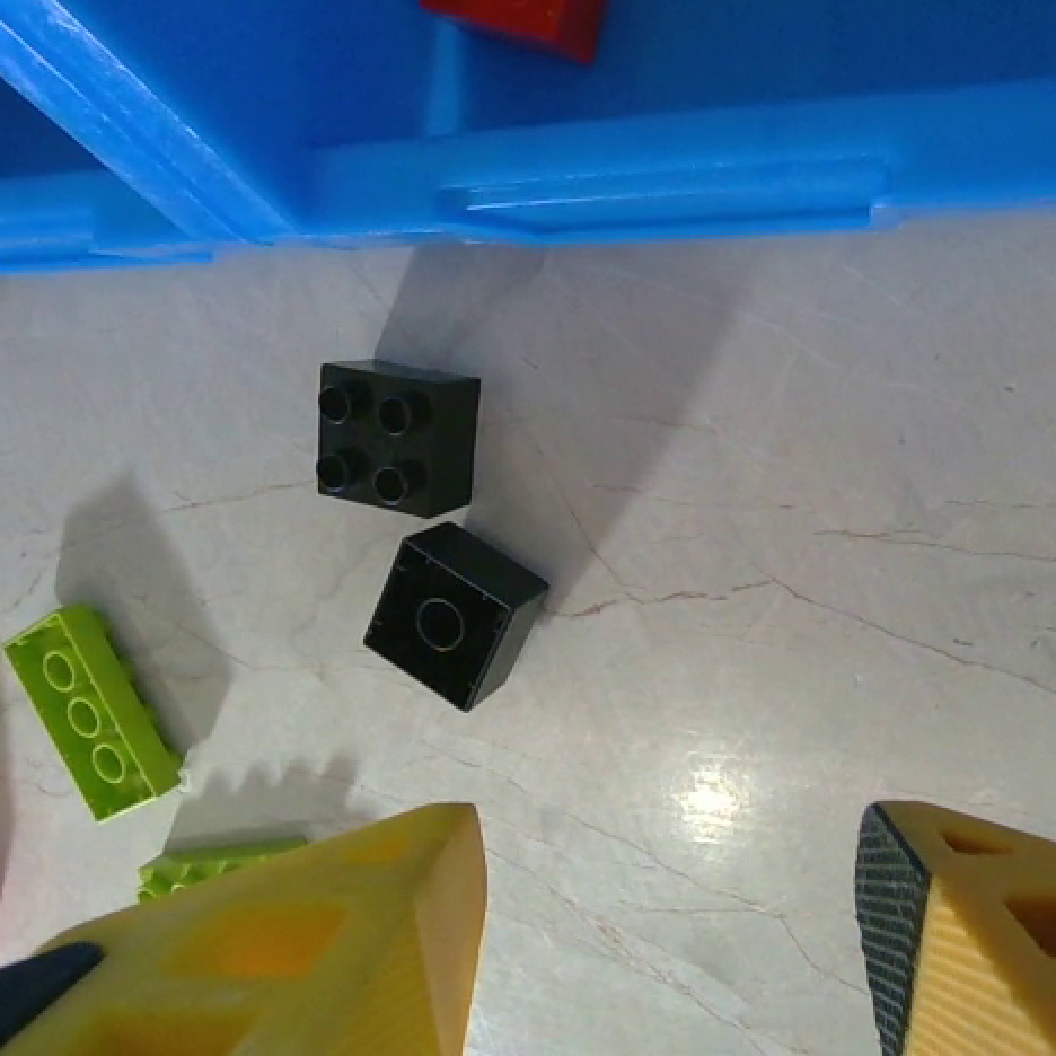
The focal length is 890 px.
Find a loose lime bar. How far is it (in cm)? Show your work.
Pixel: (93, 709)
Endpoints: (44, 618), (143, 801)
Size in the image = √((143 - 44)² + (801 - 618)²) = 208 px
Physical size ≈ 6.3 cm
Distance from the camera = focal length · physical size / size in the image = 890 · 6.3 / 208 = 27.0 cm
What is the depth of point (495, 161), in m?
0.14
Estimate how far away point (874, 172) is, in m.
0.12
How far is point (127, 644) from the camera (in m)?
0.28
